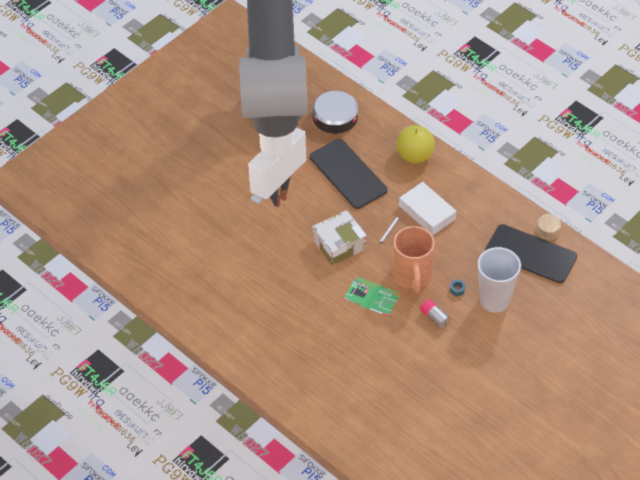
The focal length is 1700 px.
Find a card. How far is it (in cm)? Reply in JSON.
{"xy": [372, 296], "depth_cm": 295.9}
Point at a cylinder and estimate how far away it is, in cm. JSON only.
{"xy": [548, 226], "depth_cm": 302.0}
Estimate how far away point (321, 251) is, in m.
3.019
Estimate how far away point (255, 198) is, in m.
2.613
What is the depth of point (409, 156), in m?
3.104
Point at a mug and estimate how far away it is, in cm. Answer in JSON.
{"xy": [413, 257], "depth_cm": 290.1}
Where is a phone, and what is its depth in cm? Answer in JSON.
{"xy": [535, 253], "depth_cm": 300.2}
